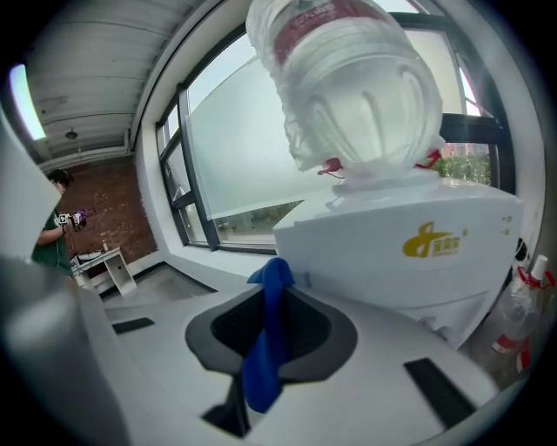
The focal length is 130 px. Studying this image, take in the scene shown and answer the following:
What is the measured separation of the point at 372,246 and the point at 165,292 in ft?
8.035

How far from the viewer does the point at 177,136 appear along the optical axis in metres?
1.281

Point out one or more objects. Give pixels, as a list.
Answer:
- cloth (264, 348)

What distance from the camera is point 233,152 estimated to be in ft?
3.317

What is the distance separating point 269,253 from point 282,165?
0.685 m

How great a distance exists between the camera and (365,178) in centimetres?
14.6

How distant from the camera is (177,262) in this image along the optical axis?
66.07 inches

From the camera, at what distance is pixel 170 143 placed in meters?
1.399

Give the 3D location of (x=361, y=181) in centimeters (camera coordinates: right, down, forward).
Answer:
(10.8, -5.0, 14.9)

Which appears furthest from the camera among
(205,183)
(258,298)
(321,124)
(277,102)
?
(205,183)

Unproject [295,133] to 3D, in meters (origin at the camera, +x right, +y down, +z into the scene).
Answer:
(0.028, -0.135, 0.183)

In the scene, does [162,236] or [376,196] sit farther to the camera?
[162,236]

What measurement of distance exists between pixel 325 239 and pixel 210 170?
4.682 ft

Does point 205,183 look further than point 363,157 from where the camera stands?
Yes

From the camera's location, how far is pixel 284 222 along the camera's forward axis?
0.138 meters

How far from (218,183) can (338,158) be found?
50.85 inches

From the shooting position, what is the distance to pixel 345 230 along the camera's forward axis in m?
0.099

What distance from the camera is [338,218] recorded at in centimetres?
9.9
